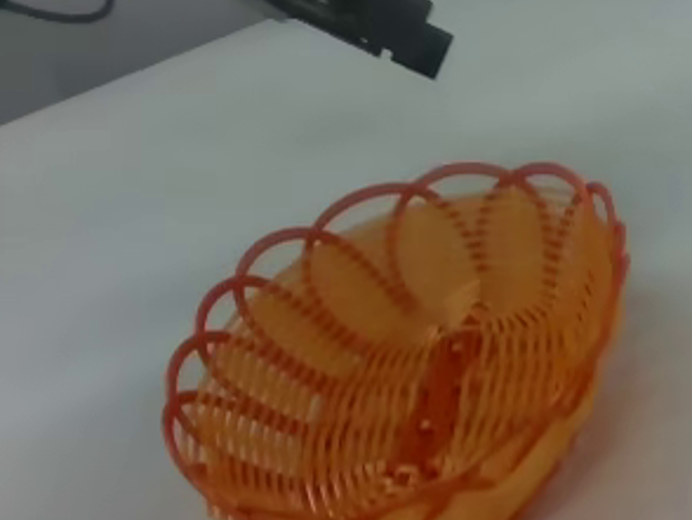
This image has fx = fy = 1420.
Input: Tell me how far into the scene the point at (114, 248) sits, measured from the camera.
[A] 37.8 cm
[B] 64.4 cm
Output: [B]
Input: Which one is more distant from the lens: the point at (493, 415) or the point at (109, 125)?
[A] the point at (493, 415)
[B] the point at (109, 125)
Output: [B]
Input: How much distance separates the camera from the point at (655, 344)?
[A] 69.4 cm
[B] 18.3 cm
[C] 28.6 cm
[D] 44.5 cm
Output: [D]
